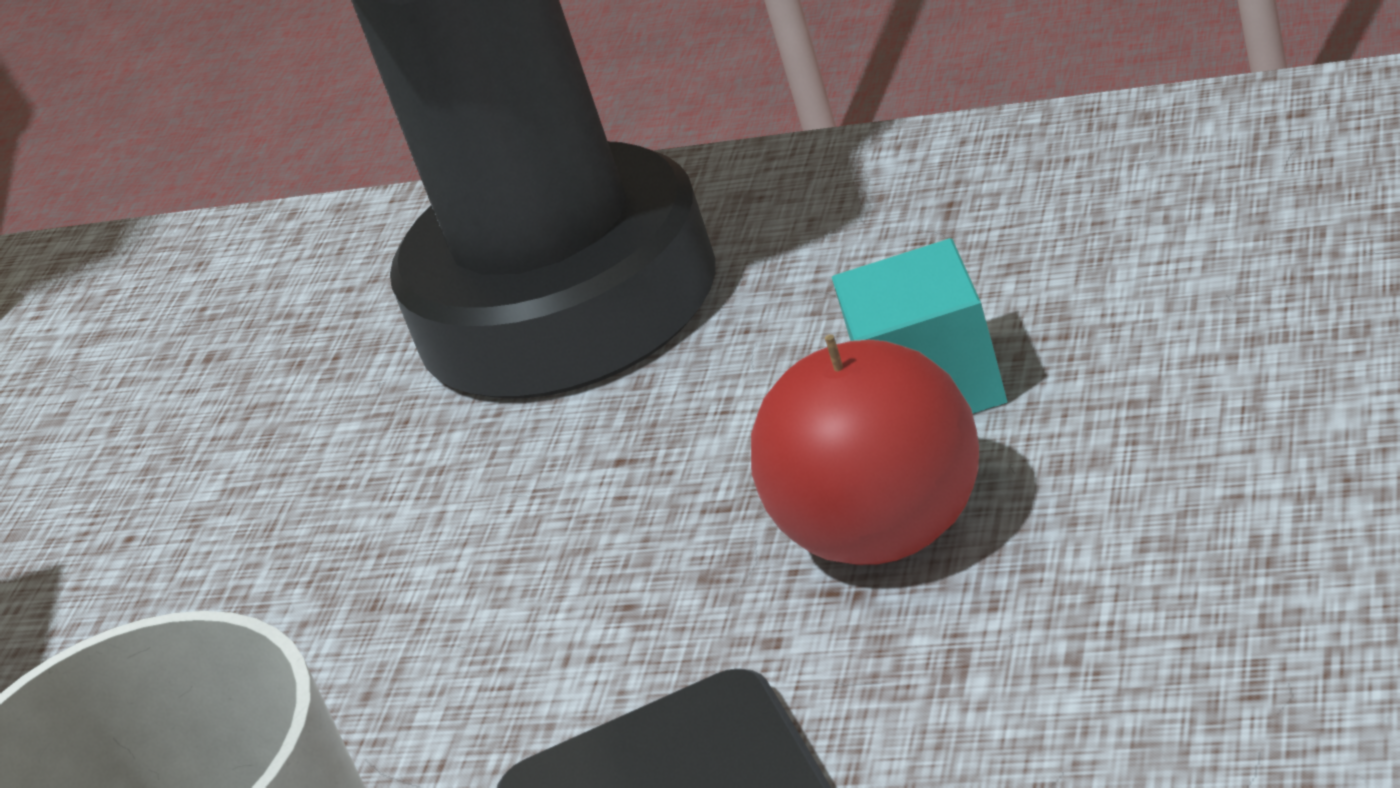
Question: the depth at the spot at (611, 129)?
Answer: 2462 mm

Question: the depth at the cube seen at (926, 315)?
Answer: 747 mm

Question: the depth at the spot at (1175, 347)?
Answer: 766 mm

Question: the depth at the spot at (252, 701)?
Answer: 623 mm

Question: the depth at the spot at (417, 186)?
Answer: 969 mm

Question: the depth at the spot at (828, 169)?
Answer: 899 mm

